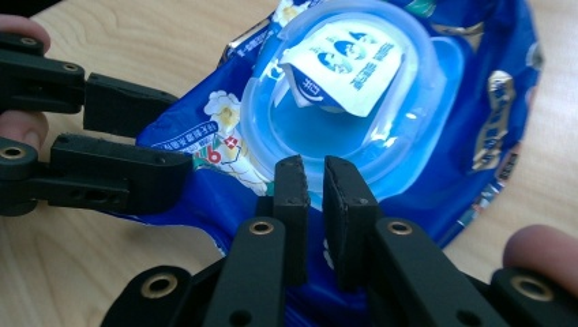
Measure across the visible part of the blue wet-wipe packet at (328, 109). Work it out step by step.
Physical size ≈ 10.9 cm
Edges: (252, 34), (455, 235)
Size in pixels = sqrt((455 - 252)^2 + (235 - 34)^2) = 286 px
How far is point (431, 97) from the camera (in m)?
0.109
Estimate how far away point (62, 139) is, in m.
0.089
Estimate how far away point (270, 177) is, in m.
0.106
